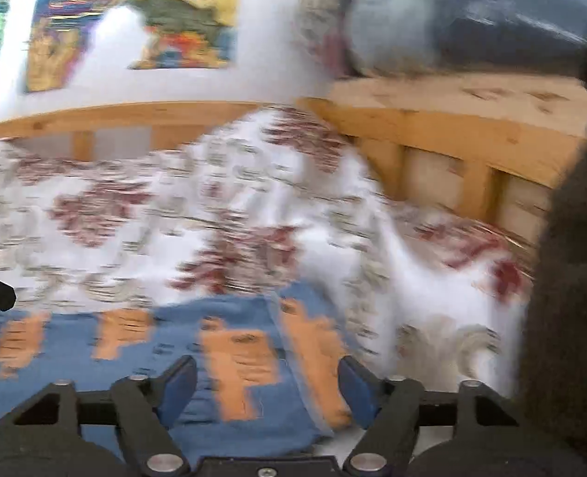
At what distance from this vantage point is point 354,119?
2.056ft

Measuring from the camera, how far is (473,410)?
2.65 inches

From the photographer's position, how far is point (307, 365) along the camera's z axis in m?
0.205

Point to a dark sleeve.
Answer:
[579, 284]

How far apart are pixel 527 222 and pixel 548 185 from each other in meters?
0.066

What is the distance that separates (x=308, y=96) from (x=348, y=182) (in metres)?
0.439

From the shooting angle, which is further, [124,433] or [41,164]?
[41,164]

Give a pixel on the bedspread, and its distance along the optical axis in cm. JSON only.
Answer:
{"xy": [171, 201], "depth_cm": 45.4}

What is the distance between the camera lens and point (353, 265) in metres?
0.258

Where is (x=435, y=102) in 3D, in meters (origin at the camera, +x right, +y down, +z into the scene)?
(0.205, -0.199, 0.441)

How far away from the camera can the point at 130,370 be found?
19.1 cm

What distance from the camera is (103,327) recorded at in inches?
9.19

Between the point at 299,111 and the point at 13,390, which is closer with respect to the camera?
the point at 13,390

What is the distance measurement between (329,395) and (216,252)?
21.9cm

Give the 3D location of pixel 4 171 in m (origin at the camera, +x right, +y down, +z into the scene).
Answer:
(-0.558, -0.155, 0.494)

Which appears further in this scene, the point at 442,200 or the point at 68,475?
the point at 442,200

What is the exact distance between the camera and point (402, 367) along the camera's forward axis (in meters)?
0.155

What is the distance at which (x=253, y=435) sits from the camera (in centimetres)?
16.4

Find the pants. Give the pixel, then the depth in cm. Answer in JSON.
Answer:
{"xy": [78, 331], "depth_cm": 22.3}

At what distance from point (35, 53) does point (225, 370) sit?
0.888 meters
